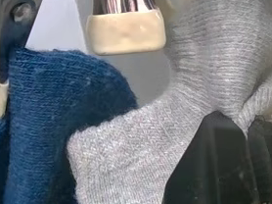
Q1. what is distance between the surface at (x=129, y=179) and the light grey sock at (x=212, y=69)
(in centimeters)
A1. 3.6

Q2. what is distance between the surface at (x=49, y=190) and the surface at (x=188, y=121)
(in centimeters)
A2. 4.1

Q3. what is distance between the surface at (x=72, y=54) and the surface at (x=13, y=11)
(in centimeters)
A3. 1.8

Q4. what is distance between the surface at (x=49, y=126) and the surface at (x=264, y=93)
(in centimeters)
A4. 5.6

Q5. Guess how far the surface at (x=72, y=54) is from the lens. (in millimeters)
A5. 104

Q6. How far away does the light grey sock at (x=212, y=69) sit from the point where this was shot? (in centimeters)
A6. 9.8

